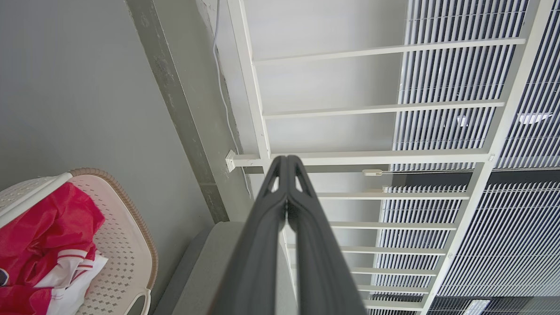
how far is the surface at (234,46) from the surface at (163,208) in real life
66.0 cm

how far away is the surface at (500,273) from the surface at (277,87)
157.4 cm

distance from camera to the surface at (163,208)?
66.7 cm

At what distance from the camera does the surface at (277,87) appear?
99.6 cm

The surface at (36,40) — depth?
35.4 cm

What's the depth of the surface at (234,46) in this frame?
90.2 cm

